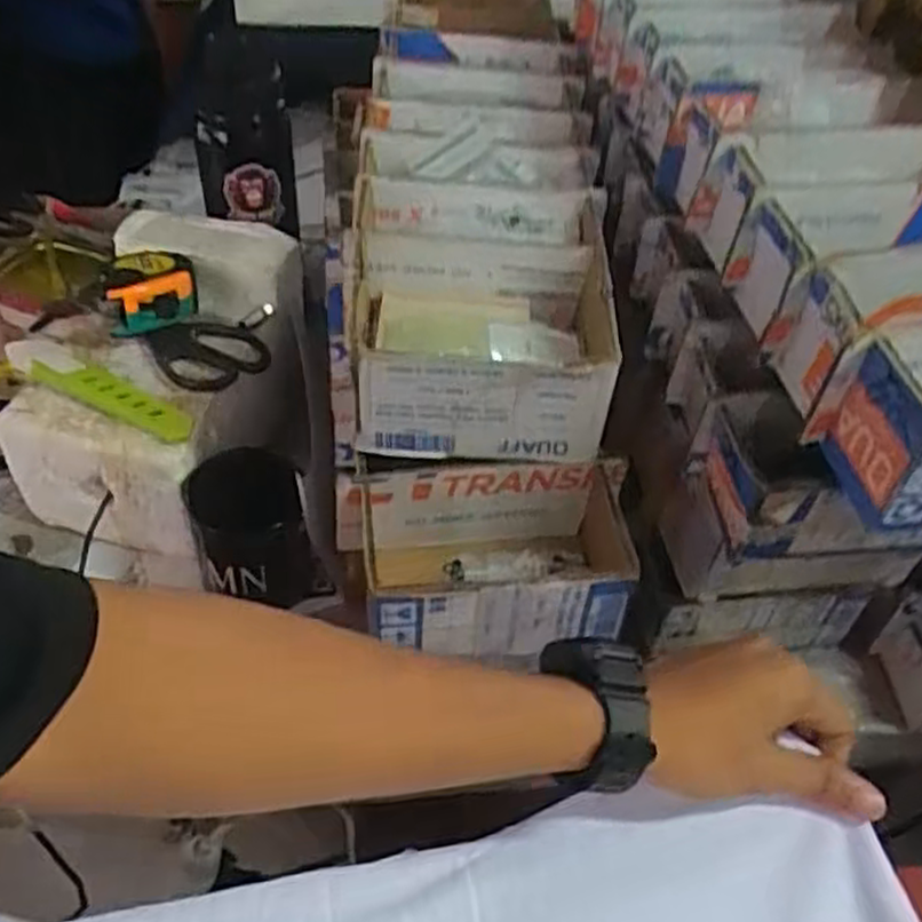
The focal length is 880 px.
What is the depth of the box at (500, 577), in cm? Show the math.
Edges: (362, 566), (638, 566)
True size ≈ 17.3 cm
Size in the image = 638 − 362 = 276 px
Depth = focal length × true size ÷ size in the image = 880 × 17.3 ÷ 276 = 55.2 cm
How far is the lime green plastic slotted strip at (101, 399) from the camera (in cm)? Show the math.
Edges: (33, 361), (191, 431)
True size ≈ 12.1 cm
Size in the image = √((191 − 33)² + (431 − 361)²) = 173 px
Depth = focal length × true size ÷ size in the image = 880 × 12.1 ÷ 173 = 61.5 cm
